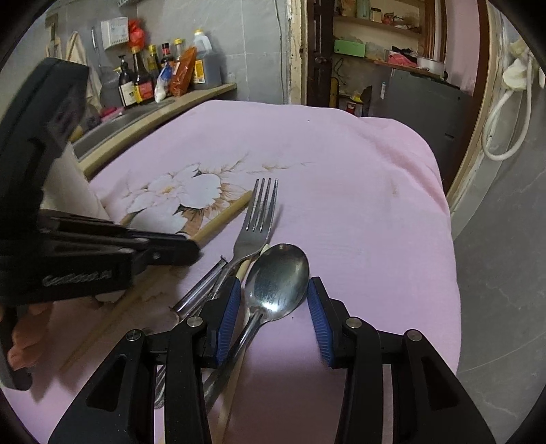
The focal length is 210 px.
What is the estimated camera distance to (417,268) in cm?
12.4

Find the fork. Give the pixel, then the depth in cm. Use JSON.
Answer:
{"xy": [258, 222], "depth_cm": 15.9}

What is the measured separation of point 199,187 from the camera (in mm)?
201

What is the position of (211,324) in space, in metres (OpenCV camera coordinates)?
(-0.024, 0.039, 0.077)

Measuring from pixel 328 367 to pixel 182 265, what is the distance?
0.117 meters

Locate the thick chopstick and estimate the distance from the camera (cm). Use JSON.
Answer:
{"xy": [225, 217], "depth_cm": 17.3}

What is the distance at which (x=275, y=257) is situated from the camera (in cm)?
12.2

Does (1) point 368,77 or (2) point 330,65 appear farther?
(1) point 368,77

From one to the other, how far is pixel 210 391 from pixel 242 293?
0.214 ft

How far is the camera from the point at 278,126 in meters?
0.288

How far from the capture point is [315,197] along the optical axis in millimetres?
185

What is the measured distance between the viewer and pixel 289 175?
0.689 ft

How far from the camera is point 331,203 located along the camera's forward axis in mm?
179

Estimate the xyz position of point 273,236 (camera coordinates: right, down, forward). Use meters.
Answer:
(0.002, 0.006, 0.158)

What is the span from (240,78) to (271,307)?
80.2cm

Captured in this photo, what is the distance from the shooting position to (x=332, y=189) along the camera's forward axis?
191mm

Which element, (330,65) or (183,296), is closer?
(183,296)

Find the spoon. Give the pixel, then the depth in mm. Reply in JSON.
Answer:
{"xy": [277, 278], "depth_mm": 115}

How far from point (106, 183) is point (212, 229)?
21.6cm

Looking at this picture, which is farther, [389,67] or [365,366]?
[389,67]
